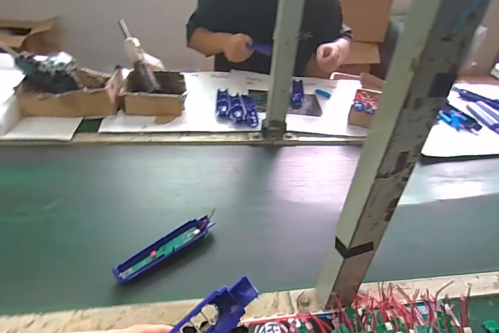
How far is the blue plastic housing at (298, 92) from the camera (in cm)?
106.3
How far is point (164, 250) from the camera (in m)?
0.540
